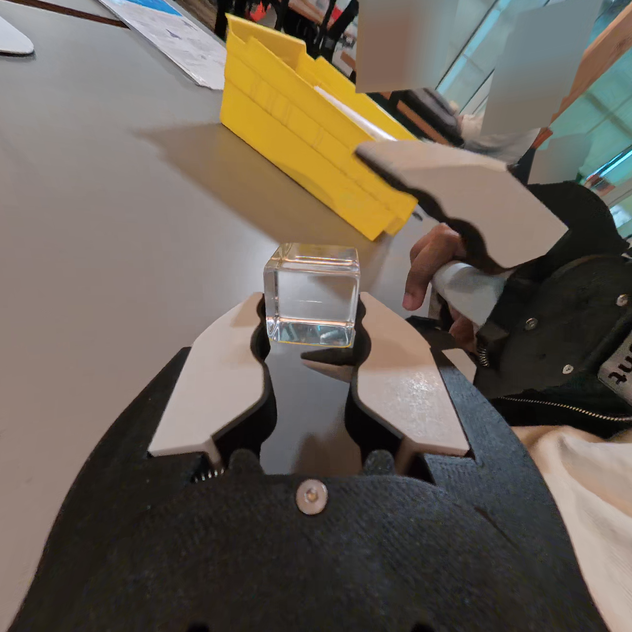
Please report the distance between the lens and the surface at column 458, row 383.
7.8 centimeters
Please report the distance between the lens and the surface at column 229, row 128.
35.9 centimeters
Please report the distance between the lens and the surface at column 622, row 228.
326.0 centimeters
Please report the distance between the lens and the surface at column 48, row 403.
12.3 centimeters
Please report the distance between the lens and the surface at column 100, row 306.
15.8 centimeters
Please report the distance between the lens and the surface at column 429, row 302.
35.5 centimeters
